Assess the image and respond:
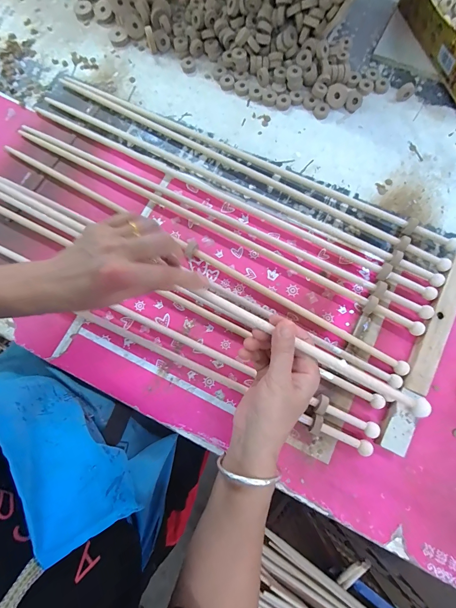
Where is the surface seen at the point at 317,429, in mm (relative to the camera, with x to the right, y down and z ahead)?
(112, 159, 353)

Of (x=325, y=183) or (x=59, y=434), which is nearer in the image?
(x=59, y=434)

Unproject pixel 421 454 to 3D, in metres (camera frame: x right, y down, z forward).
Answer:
(0.250, 0.195, 0.365)

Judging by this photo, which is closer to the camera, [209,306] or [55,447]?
[55,447]

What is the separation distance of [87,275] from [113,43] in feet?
1.760

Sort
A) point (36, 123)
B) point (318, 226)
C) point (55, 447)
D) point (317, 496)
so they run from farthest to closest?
point (36, 123) → point (318, 226) → point (317, 496) → point (55, 447)

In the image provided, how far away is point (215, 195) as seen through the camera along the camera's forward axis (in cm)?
45.8

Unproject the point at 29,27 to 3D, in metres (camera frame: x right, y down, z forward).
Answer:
(-0.381, -0.527, 0.546)

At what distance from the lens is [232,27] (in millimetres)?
492

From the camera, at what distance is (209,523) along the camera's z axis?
275mm

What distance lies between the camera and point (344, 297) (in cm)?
41.4

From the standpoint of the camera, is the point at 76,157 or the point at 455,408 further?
the point at 76,157

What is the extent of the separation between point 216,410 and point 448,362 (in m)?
0.327

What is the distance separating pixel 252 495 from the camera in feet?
0.857

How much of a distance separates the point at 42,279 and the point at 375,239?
0.444 m

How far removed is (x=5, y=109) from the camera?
0.503m

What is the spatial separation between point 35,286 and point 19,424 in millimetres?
124

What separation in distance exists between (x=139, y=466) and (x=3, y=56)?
0.753 m

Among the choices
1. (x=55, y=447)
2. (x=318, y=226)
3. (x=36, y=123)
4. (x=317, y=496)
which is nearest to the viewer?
(x=55, y=447)

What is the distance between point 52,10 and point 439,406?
95.4cm

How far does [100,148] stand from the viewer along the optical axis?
1.585ft

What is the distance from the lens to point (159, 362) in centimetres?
39.5

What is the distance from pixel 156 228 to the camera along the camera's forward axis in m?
0.272
